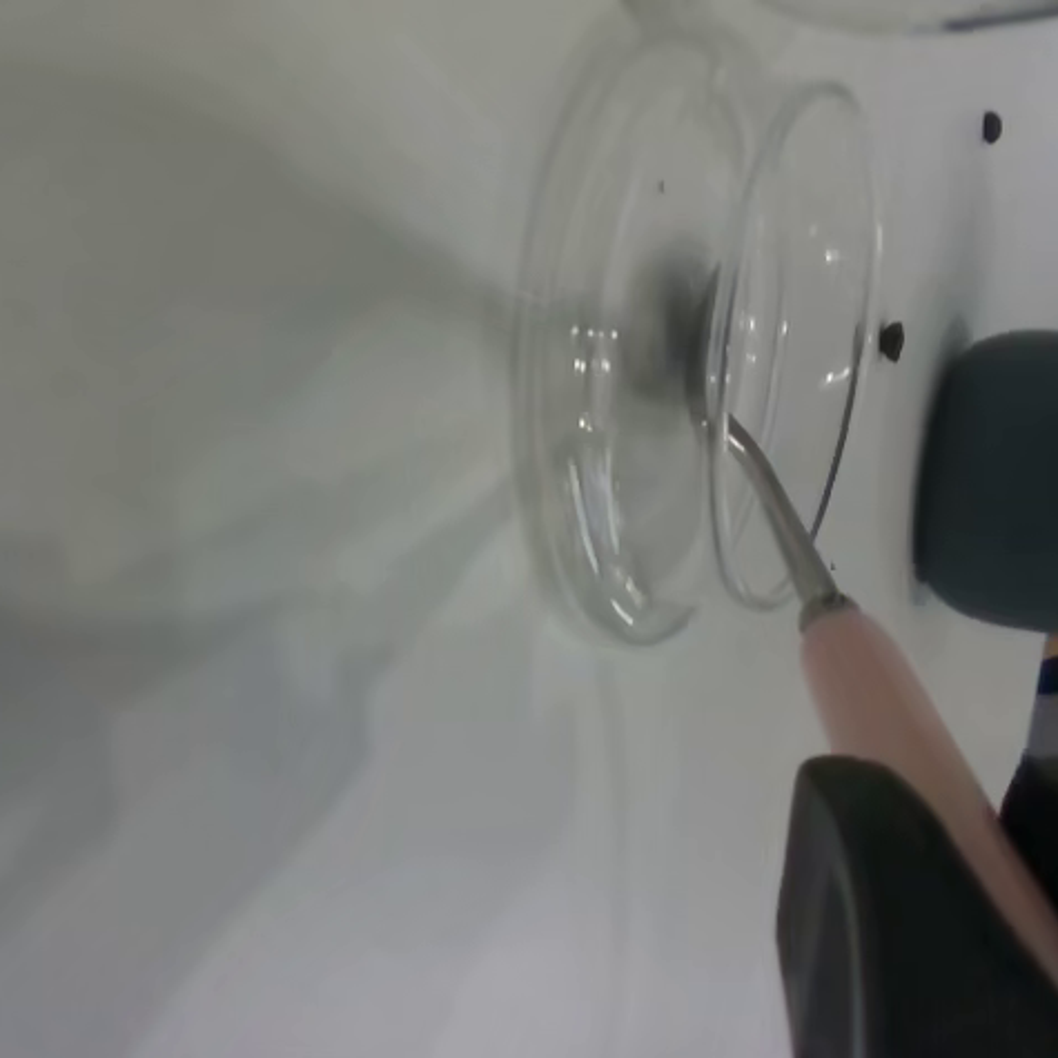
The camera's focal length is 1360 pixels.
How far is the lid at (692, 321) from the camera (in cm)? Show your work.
Real size ≈ 10.2 cm
Edges: (657, 639), (723, 48)
Size in the image = sqrt((723 - 657)^2 + (639 - 48)^2) = 595 px
Distance from the camera = focal length * real size / size in the image = 1360 * 10.2 / 595 = 23.3 cm
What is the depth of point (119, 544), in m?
0.12
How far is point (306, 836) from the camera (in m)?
0.16
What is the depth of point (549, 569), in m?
0.20
